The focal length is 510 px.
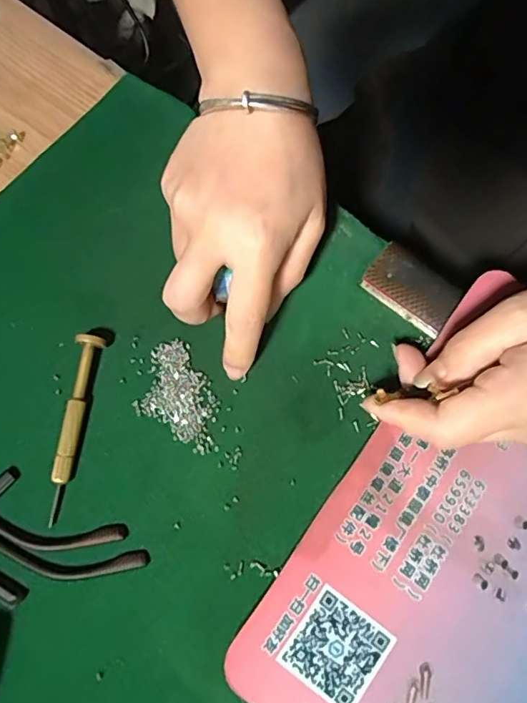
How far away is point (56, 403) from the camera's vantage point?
0.266 metres

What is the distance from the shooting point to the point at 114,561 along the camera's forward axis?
0.244 meters

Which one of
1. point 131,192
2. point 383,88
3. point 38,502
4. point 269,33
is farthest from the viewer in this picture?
point 383,88

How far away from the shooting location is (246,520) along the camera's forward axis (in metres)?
0.248

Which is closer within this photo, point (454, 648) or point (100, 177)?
point (454, 648)

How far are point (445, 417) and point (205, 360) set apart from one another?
12.3 centimetres

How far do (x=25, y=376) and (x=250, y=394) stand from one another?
0.120 meters

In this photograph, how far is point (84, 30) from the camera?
3.801 ft

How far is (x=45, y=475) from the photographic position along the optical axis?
25.8 cm

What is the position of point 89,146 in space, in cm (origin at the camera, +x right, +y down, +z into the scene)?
(-10.6, -12.5, 31.0)

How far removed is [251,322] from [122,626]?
0.153 meters

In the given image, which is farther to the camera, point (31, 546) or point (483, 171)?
point (483, 171)

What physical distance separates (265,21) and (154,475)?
0.220 meters

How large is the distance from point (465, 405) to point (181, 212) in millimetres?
148

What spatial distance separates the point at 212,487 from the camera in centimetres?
25.4

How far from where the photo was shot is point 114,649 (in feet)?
0.777

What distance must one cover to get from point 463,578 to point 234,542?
0.350 ft

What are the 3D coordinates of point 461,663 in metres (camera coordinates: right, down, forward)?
(0.087, 0.138, 0.227)

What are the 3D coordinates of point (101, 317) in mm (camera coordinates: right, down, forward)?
(-89, -19, 280)

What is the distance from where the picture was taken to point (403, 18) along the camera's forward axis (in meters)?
1.445

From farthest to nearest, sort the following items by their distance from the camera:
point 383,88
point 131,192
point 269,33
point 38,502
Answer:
point 383,88, point 131,192, point 38,502, point 269,33

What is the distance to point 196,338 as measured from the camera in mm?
273

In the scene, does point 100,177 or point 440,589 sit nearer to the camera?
point 440,589
